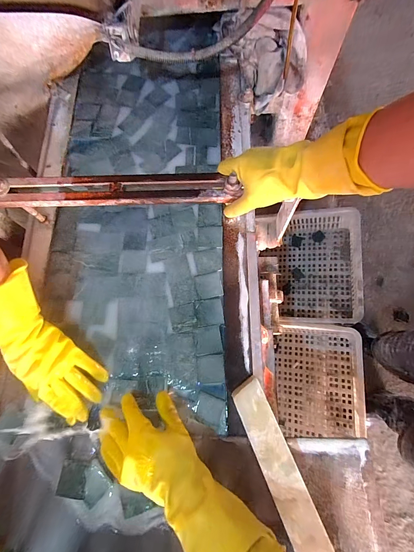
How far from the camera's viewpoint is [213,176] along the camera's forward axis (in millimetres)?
409

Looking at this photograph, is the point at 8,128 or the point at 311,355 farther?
the point at 311,355

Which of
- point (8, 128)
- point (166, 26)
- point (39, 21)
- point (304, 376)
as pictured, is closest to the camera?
point (39, 21)

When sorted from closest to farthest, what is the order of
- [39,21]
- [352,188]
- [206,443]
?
[352,188] → [206,443] → [39,21]

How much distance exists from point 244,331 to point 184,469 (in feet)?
0.734

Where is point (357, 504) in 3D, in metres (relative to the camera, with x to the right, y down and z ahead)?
(0.221, 0.335, 0.375)

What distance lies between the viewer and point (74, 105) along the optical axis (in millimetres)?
590

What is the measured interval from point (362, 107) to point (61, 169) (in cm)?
170.5

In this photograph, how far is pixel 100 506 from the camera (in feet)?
1.271

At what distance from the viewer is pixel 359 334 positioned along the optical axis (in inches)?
30.75

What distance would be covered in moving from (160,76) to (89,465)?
0.789 meters

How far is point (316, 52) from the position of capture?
0.622 m

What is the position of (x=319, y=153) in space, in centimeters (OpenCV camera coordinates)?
(12.9, -14.0, 29.3)

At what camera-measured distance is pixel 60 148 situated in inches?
21.97

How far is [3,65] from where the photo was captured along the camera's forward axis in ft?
1.724

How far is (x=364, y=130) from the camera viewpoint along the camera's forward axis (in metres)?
0.260

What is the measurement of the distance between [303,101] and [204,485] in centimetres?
93.7

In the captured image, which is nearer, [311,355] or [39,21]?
[39,21]

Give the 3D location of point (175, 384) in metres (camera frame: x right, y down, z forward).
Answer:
(-0.056, 0.189, 0.447)

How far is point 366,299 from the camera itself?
111.4 cm

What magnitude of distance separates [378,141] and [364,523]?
0.501 metres

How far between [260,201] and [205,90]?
39.1cm

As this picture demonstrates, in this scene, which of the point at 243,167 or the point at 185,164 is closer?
the point at 243,167
